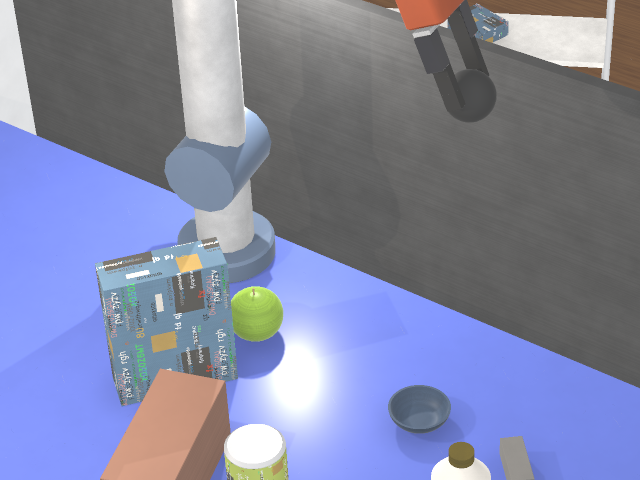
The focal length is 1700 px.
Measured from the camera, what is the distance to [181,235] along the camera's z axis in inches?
96.44

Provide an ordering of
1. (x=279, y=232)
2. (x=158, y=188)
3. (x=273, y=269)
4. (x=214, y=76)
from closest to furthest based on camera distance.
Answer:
(x=214, y=76) → (x=273, y=269) → (x=158, y=188) → (x=279, y=232)

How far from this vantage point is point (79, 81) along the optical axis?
2.89 m

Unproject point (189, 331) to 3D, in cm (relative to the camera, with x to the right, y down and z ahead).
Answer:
(-16.8, 11.8, 218.4)

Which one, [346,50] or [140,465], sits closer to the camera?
[140,465]

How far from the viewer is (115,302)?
2.12 metres

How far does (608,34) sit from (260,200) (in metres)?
1.11

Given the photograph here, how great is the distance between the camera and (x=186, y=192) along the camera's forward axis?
2343 millimetres

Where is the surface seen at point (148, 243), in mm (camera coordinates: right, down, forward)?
(-252, 5, 2494)

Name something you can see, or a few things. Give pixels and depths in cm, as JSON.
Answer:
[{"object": "box", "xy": [167, 315], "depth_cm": 215.7}]

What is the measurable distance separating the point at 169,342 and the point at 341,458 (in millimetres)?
268

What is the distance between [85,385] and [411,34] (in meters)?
0.66

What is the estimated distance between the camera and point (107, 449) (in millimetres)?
2168

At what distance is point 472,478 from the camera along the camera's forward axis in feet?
6.40

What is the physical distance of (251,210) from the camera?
7.914 feet

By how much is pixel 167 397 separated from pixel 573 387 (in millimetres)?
537

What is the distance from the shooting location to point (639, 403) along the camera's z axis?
86.45 inches

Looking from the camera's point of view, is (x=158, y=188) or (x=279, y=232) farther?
(x=279, y=232)
